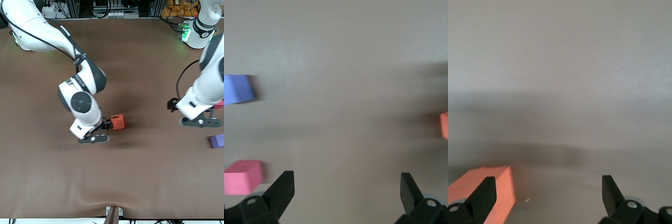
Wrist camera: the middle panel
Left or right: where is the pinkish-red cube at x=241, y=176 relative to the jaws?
Left.
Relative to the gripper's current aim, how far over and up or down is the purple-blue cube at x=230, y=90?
That's 257 mm left and 93 mm up.
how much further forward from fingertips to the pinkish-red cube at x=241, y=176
The pinkish-red cube at x=241, y=176 is 247 mm ahead.
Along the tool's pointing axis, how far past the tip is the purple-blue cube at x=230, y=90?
About 218 mm.
